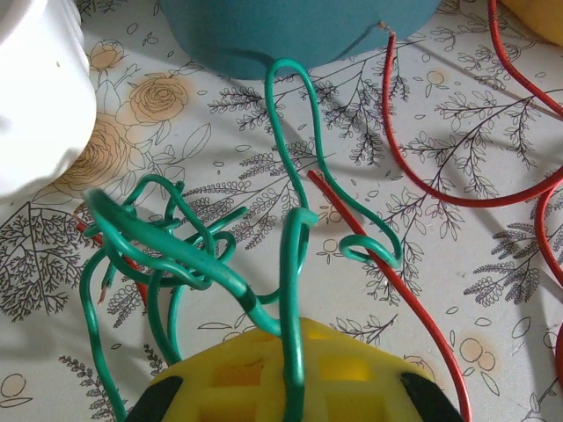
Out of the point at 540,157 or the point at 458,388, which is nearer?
the point at 458,388

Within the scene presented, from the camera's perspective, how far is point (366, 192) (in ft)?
0.485

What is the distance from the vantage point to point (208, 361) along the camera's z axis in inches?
2.71

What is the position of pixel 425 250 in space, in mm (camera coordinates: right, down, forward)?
(57, 16, 139)

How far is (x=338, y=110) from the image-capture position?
0.537 ft

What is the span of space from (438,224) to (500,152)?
0.171 feet

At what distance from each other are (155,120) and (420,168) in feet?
0.401

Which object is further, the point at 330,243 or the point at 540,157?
the point at 540,157

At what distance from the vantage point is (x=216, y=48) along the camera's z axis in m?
0.139

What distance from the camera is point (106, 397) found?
0.113 metres

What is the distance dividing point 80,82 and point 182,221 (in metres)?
0.065

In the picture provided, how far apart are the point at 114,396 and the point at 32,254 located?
62 mm

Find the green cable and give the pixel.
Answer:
(176,251)

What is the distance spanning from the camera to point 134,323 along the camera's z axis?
12.2cm

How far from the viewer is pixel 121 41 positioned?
0.566ft

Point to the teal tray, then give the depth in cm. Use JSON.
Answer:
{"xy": [264, 35], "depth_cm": 13.1}

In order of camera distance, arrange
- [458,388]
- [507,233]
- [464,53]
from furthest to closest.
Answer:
[464,53] → [507,233] → [458,388]

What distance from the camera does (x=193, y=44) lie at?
144 millimetres

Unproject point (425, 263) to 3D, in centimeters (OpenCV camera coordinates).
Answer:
(5.7, 2.1, 13.7)
